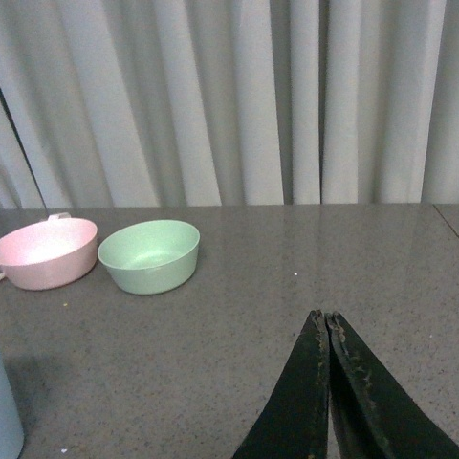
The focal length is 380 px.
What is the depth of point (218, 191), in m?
0.661
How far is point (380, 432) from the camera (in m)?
0.060
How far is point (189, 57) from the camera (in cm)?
53.8
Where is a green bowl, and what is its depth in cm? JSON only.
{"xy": [148, 257], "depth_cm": 50.3}
